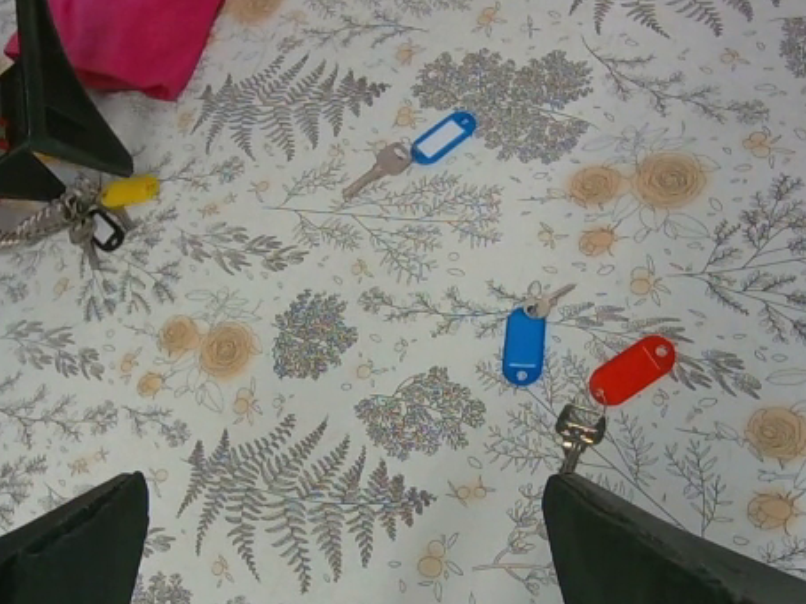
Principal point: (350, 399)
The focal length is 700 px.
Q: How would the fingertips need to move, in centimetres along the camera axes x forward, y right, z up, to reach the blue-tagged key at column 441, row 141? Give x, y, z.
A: [31.0, 6.1, 18.9]
